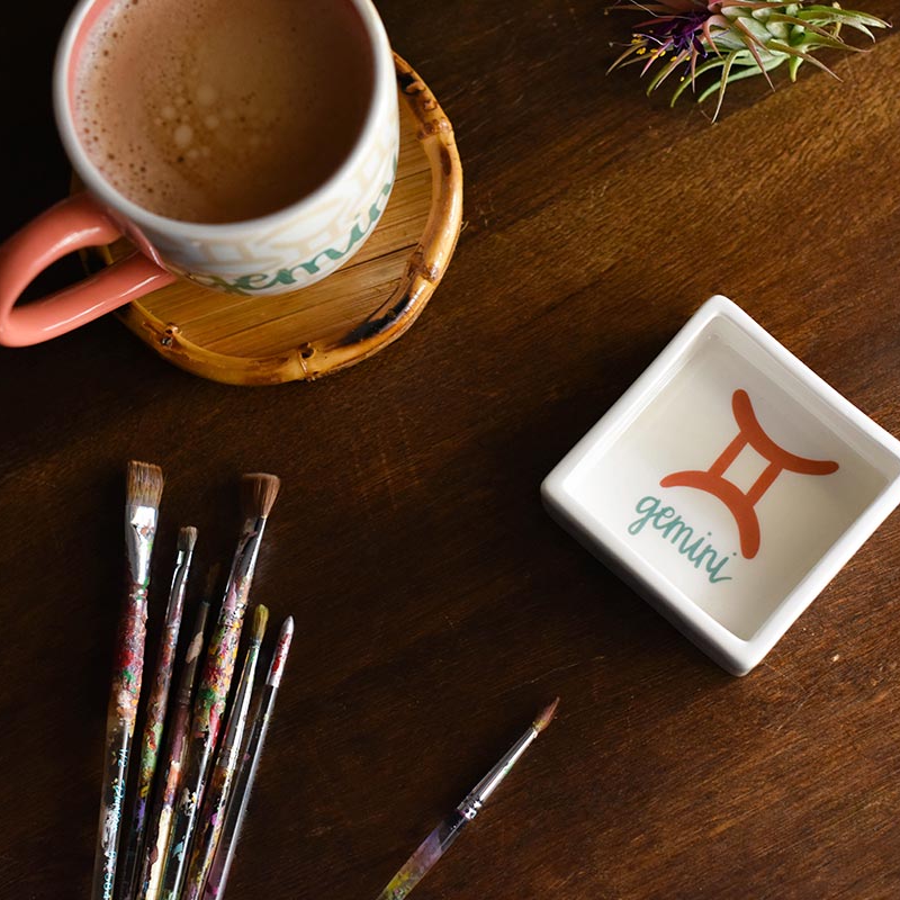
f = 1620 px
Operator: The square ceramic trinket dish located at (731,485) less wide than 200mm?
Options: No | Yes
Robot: Yes
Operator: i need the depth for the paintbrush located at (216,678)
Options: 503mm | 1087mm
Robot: 503mm
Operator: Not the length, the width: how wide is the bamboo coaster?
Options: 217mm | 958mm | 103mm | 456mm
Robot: 103mm
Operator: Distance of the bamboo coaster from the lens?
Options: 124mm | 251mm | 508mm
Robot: 508mm
